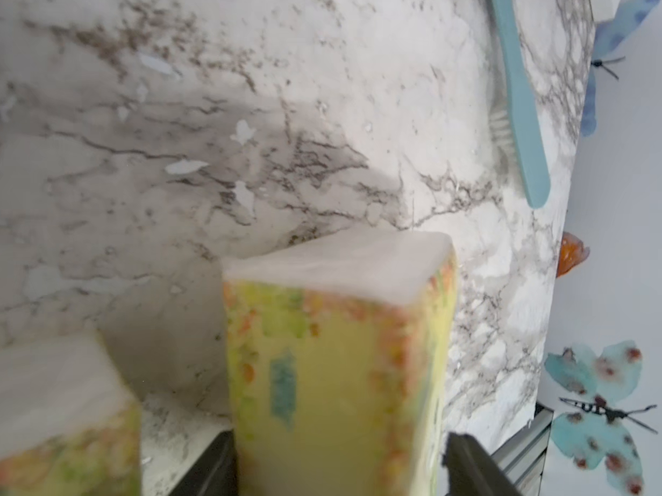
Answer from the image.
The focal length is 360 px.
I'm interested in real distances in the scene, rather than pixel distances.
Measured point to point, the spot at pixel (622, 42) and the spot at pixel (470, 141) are 31 cm apart.
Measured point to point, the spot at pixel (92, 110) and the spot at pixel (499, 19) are 21 cm apart.
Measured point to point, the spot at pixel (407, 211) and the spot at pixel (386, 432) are 13 cm apart.
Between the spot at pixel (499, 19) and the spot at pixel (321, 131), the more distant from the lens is the spot at pixel (499, 19).
